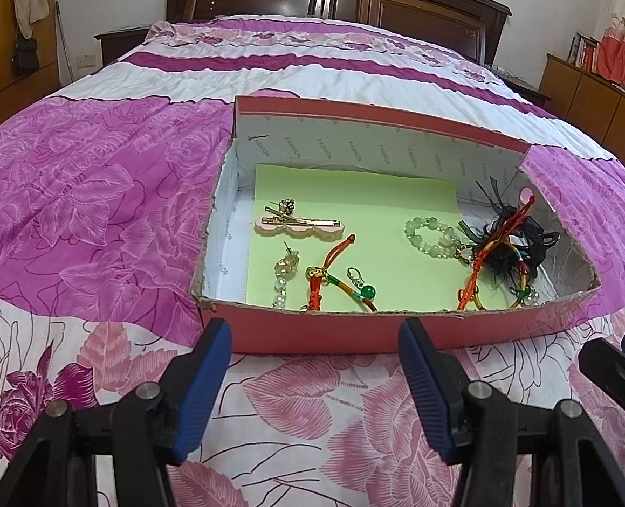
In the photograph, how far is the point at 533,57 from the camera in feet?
5.309

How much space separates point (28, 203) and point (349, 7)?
180.8 centimetres

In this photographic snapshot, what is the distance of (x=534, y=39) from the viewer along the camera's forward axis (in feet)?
5.004

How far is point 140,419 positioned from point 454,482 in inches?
6.08

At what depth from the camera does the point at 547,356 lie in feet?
0.622

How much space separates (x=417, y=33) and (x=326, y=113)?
177.1 cm

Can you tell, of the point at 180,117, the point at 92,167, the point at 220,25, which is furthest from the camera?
the point at 220,25

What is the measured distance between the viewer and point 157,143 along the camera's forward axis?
0.305m

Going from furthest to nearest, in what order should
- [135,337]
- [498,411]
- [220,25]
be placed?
[220,25]
[135,337]
[498,411]

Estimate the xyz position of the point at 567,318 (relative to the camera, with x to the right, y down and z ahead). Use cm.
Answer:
(19.0, 5.0, 19.1)

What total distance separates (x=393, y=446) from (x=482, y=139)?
253 mm

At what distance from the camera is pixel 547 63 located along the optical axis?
1.616 meters

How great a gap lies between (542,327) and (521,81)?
2197mm

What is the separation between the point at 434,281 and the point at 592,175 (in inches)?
22.92

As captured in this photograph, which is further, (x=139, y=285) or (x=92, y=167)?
(x=92, y=167)

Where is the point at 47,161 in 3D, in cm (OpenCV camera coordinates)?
(-30.4, -10.3, 27.9)

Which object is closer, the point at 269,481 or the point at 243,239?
the point at 269,481

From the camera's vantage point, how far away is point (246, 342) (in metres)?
0.166

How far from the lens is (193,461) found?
12.7 centimetres

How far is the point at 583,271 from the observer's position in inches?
7.86

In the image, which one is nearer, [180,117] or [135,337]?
[135,337]

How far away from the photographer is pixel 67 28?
1.338 meters

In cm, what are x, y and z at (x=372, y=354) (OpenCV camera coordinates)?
(3.5, 5.9, 18.4)
